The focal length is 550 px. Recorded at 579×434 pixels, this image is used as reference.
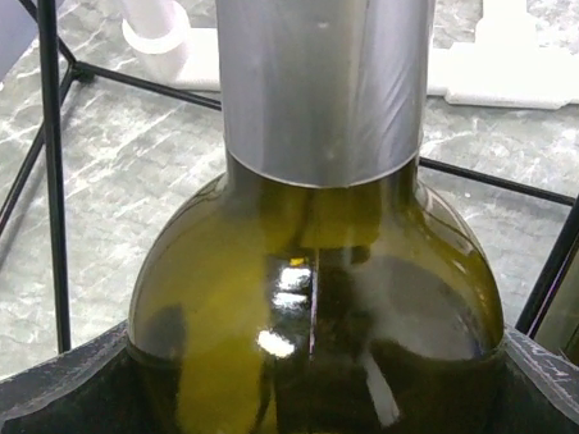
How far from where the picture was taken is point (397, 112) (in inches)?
2.69

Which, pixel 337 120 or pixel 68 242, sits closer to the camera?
pixel 337 120

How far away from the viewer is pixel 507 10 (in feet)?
1.08

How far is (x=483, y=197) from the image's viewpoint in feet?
1.02

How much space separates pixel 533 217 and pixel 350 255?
10.36 inches

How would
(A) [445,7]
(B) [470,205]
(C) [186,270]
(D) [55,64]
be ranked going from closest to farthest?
(C) [186,270] → (D) [55,64] → (B) [470,205] → (A) [445,7]

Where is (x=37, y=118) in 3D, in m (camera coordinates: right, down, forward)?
(-0.145, -0.057, 0.343)

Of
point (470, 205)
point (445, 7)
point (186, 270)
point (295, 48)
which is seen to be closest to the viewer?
point (295, 48)

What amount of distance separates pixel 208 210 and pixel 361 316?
28mm

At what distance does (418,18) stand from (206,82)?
0.27 metres

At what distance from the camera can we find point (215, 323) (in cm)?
8.1

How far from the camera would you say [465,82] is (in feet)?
1.02

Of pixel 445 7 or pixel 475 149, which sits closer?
pixel 475 149

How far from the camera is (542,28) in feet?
1.11

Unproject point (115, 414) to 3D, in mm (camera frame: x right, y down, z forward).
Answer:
(-31, 36, 103)

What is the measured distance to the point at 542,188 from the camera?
1.012 ft

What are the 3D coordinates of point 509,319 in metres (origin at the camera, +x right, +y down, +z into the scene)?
(0.120, 0.056, 0.288)

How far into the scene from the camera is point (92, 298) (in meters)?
0.31

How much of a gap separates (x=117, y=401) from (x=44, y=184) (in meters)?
0.26

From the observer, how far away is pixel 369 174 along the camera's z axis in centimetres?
7.1

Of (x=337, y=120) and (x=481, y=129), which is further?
(x=481, y=129)

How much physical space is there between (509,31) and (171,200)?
220 mm
